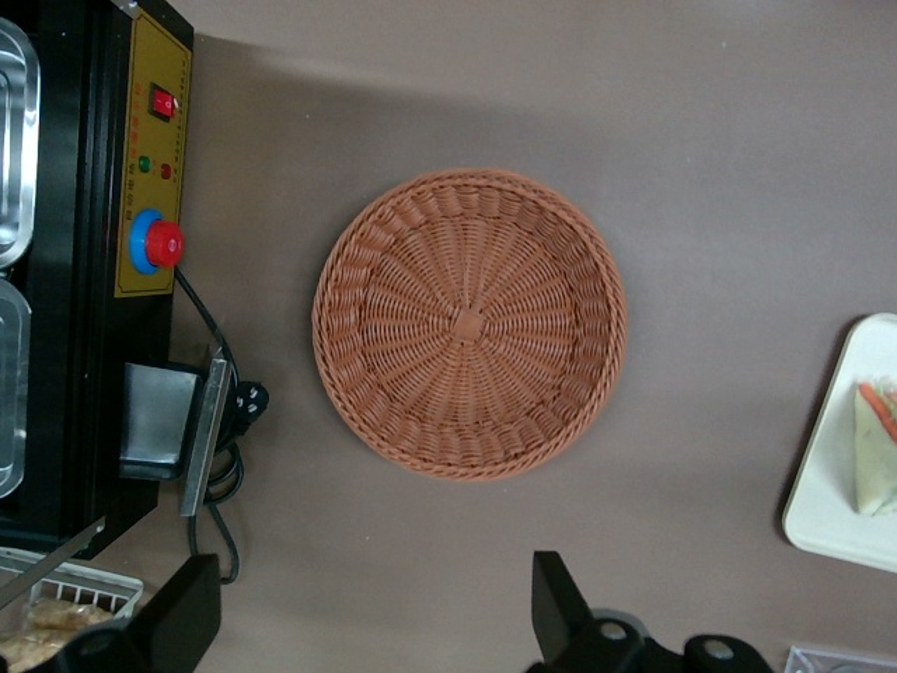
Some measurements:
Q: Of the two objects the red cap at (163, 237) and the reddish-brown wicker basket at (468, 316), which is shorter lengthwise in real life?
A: the red cap
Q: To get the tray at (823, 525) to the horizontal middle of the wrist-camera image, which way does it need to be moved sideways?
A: left
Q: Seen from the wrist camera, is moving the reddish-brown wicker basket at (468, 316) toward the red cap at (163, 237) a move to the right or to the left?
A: left
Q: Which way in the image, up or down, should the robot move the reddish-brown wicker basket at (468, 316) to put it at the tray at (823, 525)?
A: down
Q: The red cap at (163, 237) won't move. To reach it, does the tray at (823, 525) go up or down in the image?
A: up
